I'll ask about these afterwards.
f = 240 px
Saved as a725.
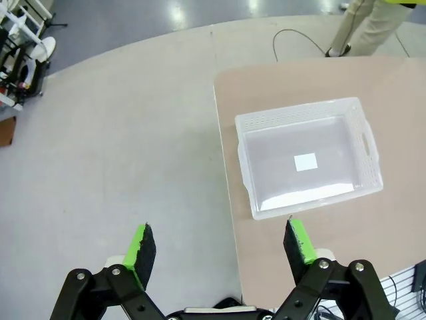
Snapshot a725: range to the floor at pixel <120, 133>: 1.59 m
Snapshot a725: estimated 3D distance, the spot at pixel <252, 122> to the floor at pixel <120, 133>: 1.30 m
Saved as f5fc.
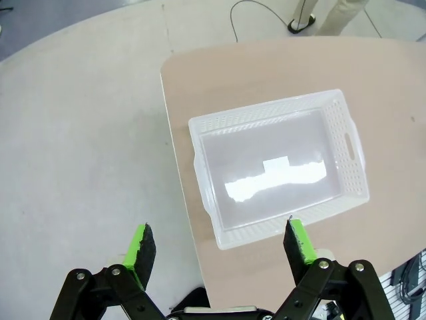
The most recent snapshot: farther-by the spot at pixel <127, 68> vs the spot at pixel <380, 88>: 0.89 m
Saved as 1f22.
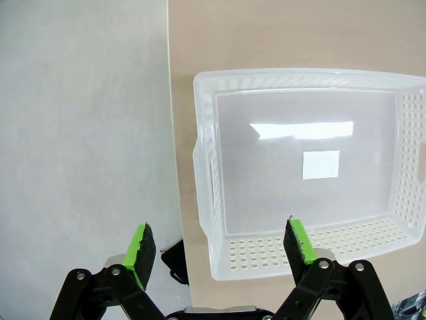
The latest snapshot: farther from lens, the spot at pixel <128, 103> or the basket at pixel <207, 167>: The spot at pixel <128, 103>
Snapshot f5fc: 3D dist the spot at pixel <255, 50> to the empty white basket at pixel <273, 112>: 0.15 m
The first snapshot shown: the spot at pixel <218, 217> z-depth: 1.40 m
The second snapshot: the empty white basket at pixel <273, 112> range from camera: 0.43 m
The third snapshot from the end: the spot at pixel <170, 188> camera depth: 1.47 m
